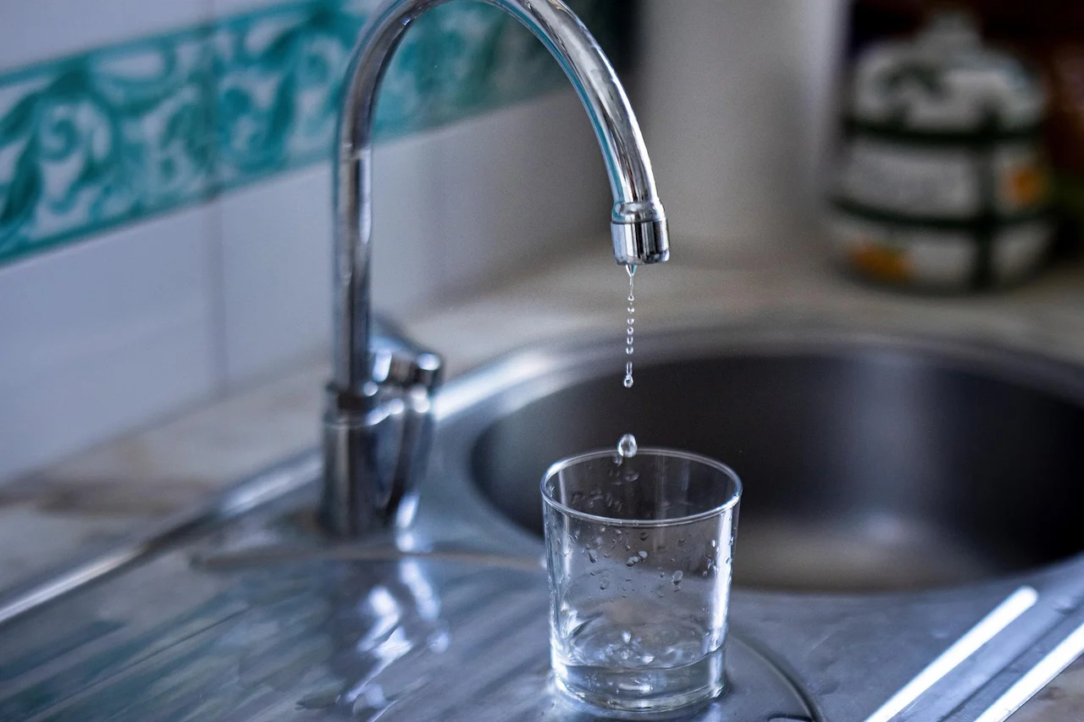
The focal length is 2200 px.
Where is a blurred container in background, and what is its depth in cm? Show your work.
Position in the image: (942, 164)
Edge pixels: (942, 12), (942, 289)
Size in pixels = 289 - 12 = 277 px
Physical size ≈ 17.0 cm
Distance = focal length * physical size / size in pixels = 2200 * 17.0 / 277 = 135.0 cm
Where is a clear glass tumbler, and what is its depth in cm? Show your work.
Position in the image: (639, 579)
Edge pixels: (635, 718), (642, 449)
Size in pixels = sqrt((642 - 635)^2 + (718 - 449)^2) = 269 px
Physical size ≈ 11.2 cm
Distance = focal length * physical size / size in pixels = 2200 * 11.2 / 269 = 91.6 cm
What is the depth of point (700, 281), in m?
1.390
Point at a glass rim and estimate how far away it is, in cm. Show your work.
Position in the image: (643, 522)
Edge pixels: (541, 486), (740, 487)
Size in pixels = sqrt((740 - 541)^2 + (487 - 486)^2) = 199 px
Physical size ≈ 8.5 cm
Distance = focal length * physical size / size in pixels = 2200 * 8.5 / 199 = 94.0 cm
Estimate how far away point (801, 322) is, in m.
1.303
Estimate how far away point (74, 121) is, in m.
1.060
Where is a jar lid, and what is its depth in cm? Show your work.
Position in the image: (945, 84)
Edge pixels: (854, 77), (1043, 88)
Size in pixels = sqrt((1043 - 854)^2 + (88 - 77)^2) = 189 px
Physical size ≈ 11.5 cm
Distance = focal length * physical size / size in pixels = 2200 * 11.5 / 189 = 133.9 cm
